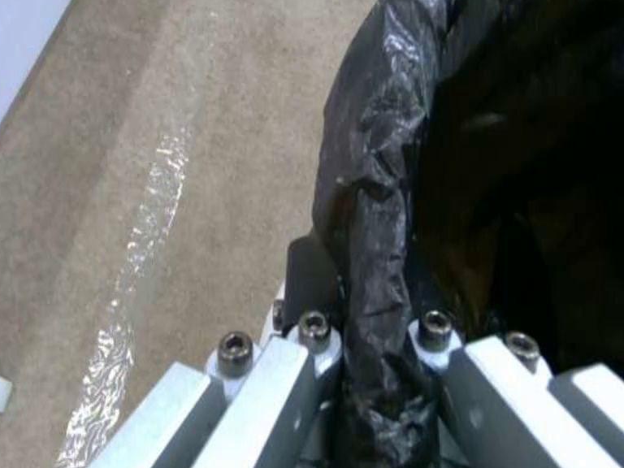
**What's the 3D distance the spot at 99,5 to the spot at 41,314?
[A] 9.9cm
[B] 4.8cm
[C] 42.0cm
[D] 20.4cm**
[C]

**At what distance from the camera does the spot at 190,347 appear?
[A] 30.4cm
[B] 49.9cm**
[B]

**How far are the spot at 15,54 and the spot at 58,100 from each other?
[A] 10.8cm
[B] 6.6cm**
[B]

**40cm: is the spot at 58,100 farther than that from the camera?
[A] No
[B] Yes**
[B]

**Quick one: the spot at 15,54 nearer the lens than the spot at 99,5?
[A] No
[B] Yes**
[B]

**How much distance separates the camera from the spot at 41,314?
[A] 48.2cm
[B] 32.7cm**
[A]

